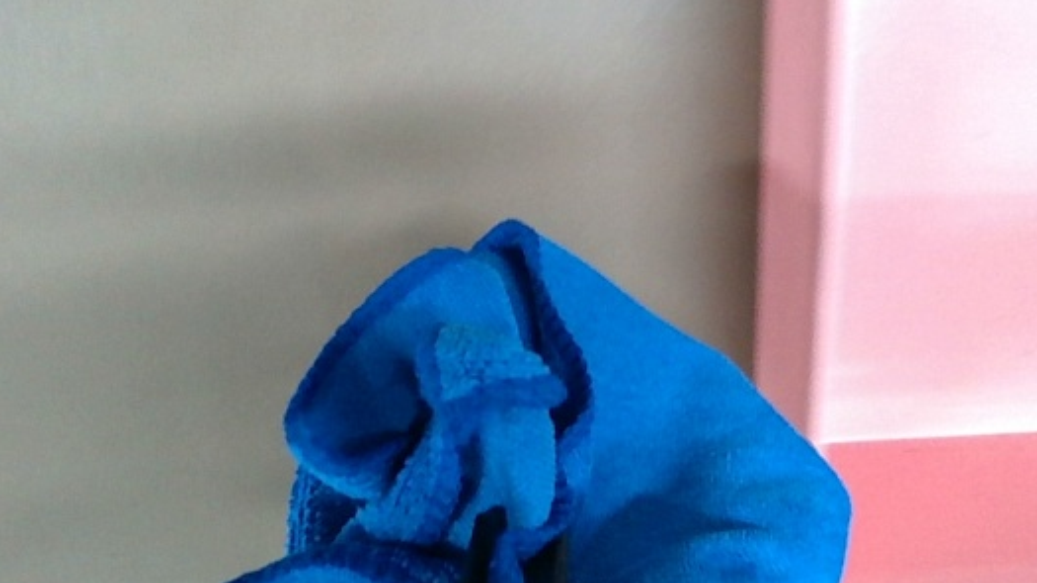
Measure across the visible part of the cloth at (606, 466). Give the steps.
Actual span ≈ 13.4 cm
Opposite edges: (286, 417), (848, 504)
Span in pixels = √((848 − 286)² + (504 − 417)²) = 569 px
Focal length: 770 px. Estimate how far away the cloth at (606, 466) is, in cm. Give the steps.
Depth = focal length × actual span ÷ span in pixels = 770 × 13.4 ÷ 569 = 18.1 cm
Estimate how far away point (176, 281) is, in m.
0.326
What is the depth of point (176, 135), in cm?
30.7
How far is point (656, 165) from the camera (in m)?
0.316
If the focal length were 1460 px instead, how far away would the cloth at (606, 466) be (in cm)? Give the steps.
Depth = focal length × actual span ÷ span in pixels = 1460 × 13.4 ÷ 569 = 34.4 cm
